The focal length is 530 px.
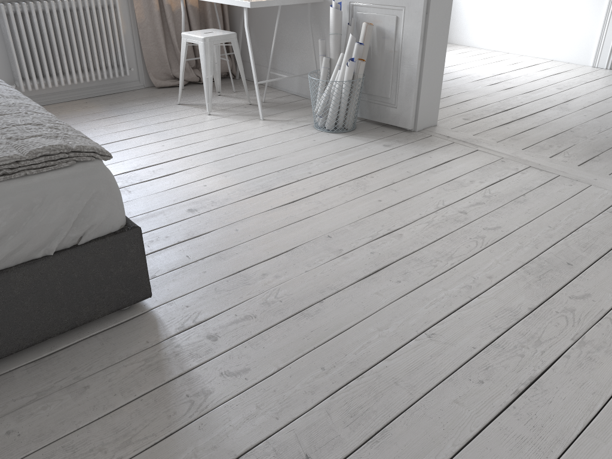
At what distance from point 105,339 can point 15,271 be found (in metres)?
0.36

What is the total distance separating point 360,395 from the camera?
4.92 feet

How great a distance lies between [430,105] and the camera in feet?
11.7

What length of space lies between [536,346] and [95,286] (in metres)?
1.41

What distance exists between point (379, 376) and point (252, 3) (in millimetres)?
2697

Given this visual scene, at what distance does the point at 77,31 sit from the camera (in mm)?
3947

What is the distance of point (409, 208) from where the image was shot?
8.34 ft

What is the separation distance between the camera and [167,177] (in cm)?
287

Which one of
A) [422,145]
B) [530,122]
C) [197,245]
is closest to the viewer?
[197,245]

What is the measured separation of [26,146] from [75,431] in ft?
2.68

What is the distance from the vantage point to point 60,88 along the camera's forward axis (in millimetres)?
4141

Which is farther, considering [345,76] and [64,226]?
[345,76]

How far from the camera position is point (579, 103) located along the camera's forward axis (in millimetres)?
4197

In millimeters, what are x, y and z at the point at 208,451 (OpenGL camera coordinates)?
(-245, -564, -1335)

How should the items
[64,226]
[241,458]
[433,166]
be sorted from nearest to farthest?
[241,458] < [64,226] < [433,166]

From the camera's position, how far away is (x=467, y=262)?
6.98 ft

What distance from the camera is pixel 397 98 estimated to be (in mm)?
3500

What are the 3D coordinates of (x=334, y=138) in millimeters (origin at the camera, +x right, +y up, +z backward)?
(184, 578, -3433)

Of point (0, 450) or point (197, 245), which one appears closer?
point (0, 450)

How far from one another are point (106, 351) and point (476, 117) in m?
3.11

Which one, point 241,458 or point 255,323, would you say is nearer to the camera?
point 241,458

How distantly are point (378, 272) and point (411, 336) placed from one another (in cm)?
38

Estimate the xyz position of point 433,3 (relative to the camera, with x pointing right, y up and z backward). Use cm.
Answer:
(77, 135, -319)
